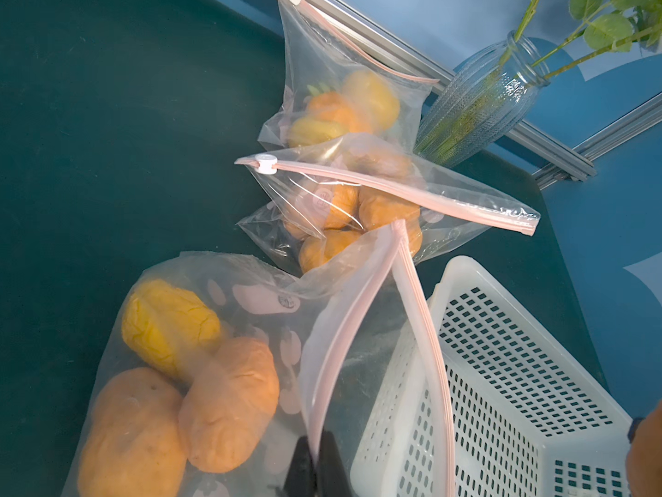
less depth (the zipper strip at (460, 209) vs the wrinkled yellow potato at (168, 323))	the wrinkled yellow potato
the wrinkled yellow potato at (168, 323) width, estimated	6.1 cm
